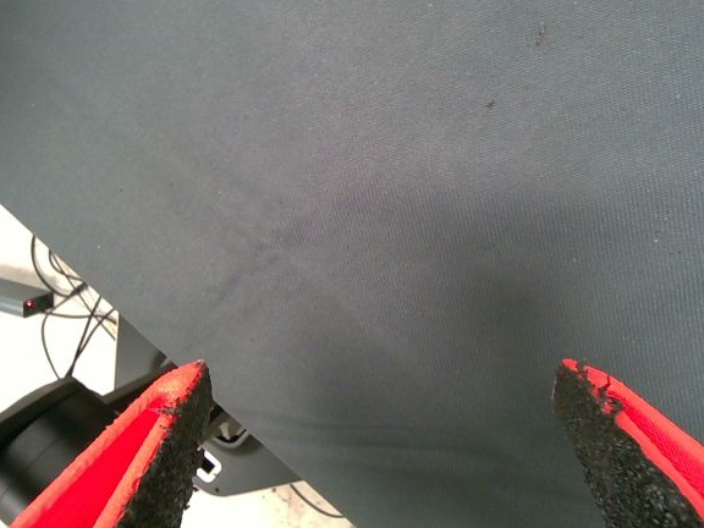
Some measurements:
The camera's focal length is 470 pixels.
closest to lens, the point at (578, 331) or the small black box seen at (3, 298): The point at (578, 331)
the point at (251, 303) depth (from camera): 18.1 centimeters
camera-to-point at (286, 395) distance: 18.5 centimeters
